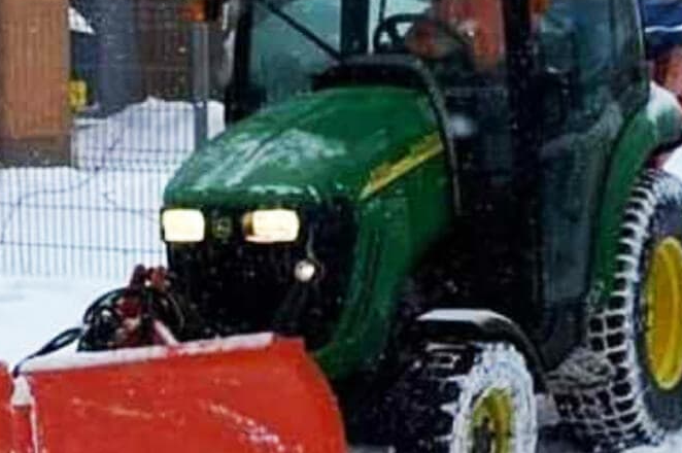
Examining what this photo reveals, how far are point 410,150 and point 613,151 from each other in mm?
1163

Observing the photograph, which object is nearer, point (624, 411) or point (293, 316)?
point (293, 316)

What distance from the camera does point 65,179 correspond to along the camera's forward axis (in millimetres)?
13708

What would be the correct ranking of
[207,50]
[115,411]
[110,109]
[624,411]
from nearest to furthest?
[115,411] → [624,411] → [207,50] → [110,109]

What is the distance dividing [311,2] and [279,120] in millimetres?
633

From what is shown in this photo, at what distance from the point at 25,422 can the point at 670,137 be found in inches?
128

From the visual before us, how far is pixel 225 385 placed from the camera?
525 cm

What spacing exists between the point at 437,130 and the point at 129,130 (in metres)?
7.84

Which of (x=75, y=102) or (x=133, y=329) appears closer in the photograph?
(x=133, y=329)

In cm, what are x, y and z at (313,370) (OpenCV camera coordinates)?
(-7, 37, 525)

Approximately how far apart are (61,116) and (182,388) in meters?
11.5

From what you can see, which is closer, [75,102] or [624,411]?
[624,411]

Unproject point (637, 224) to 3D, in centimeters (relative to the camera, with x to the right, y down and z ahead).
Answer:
(105, -1, 722)

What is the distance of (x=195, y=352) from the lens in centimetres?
523

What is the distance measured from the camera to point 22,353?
914 centimetres

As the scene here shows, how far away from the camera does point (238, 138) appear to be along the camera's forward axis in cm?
637

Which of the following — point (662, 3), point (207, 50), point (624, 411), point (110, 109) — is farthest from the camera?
point (110, 109)

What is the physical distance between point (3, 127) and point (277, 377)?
1121 centimetres

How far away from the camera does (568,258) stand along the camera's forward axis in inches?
272

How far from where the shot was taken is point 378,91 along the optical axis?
21.5ft

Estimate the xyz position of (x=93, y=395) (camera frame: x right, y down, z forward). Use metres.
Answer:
(-0.66, 0.45, 5.34)

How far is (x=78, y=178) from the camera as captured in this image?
44.5ft

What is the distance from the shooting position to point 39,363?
5404mm
